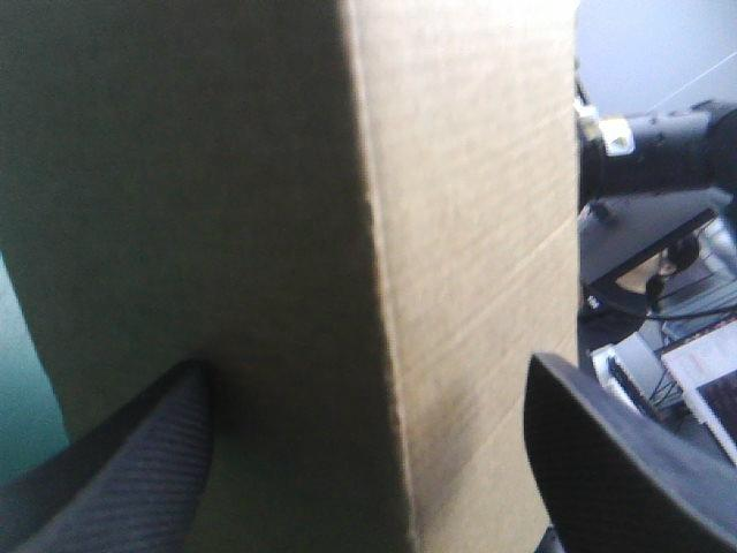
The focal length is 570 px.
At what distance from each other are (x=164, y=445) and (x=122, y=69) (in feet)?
0.23

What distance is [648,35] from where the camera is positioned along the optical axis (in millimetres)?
1835

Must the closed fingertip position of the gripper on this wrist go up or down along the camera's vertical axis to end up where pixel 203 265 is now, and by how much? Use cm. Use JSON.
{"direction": "up", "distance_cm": 2.8}

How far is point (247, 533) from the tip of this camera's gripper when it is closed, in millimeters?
47

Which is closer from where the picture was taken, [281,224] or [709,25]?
[281,224]

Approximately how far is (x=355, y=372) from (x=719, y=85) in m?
2.15

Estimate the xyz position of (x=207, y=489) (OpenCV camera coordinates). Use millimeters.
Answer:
(-37, 57, 135)

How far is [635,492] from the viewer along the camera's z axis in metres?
0.08

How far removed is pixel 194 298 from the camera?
118 mm

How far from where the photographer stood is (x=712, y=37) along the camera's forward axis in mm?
1827

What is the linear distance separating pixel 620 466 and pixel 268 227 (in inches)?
2.64

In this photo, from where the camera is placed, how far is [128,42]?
108 millimetres

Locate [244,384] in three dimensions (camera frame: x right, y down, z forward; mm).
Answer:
(-25, 28, 118)

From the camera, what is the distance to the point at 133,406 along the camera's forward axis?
0.09 m

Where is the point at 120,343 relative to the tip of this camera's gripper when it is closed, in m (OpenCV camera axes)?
(-0.060, -0.009, 0.016)

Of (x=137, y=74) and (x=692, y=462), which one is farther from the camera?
(x=137, y=74)

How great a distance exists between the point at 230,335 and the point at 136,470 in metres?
0.04

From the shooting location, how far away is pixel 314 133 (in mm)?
93

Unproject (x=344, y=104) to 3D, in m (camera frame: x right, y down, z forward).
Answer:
(-0.003, -0.023, 0.089)

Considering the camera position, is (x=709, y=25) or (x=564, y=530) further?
(x=709, y=25)

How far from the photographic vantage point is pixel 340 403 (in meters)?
0.11

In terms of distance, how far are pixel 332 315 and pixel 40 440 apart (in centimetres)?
30.1

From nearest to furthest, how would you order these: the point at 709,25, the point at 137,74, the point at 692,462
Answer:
1. the point at 692,462
2. the point at 137,74
3. the point at 709,25

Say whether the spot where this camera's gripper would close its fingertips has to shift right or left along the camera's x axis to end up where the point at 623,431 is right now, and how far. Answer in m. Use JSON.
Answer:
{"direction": "right", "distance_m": 0.037}

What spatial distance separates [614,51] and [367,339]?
2032mm

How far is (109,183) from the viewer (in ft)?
0.40

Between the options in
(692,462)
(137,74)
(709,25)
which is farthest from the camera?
(709,25)
